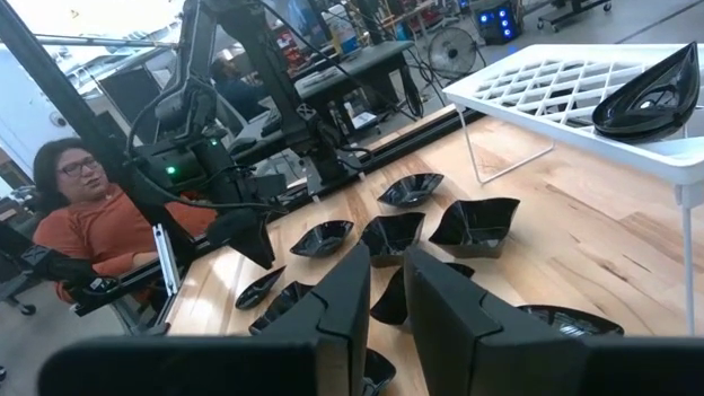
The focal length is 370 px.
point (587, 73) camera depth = 332 mm
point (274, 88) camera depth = 657 mm
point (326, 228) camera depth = 556 mm
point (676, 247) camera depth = 320 mm
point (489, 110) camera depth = 356 mm
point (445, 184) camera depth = 549 mm
